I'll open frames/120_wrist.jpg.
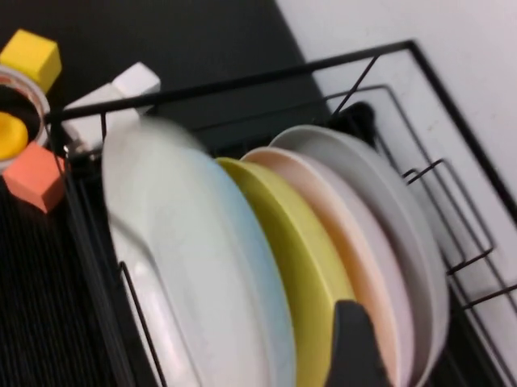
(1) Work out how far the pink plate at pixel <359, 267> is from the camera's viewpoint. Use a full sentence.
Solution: Looking through the camera, the pink plate at pixel <359, 267> is about 246 mm away.
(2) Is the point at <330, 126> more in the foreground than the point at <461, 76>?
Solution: no
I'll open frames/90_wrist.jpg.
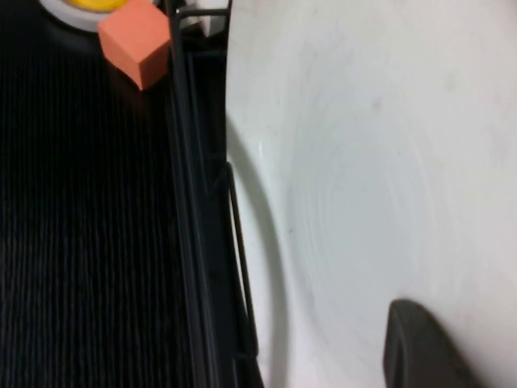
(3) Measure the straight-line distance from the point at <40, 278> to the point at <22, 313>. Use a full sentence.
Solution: As the crow flies, the point at <40, 278> to the point at <22, 313> is 21 mm.
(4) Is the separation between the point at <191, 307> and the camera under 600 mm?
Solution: yes
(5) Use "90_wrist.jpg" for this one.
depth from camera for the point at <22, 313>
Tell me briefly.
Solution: The depth of the point at <22, 313> is 284 mm.
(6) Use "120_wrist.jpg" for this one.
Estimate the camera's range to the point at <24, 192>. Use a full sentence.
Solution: The z-distance from the camera to the point at <24, 192> is 392 mm.
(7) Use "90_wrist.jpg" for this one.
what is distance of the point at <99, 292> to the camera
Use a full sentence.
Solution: The image puts the point at <99, 292> at a depth of 293 mm.
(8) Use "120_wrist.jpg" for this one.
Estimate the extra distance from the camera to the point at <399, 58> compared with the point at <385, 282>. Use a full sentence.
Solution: The distance from the camera to the point at <399, 58> exceeds that to the point at <385, 282> by 224 mm.
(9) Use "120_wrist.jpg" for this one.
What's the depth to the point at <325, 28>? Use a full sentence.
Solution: The image puts the point at <325, 28> at a depth of 537 mm.
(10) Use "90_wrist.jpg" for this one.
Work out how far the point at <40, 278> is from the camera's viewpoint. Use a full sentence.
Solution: Looking through the camera, the point at <40, 278> is about 290 mm away.
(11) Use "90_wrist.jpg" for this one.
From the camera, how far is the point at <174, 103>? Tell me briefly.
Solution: The depth of the point at <174, 103> is 320 mm.
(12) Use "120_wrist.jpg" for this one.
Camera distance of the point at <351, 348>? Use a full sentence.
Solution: The camera sees the point at <351, 348> at a depth of 91 mm.
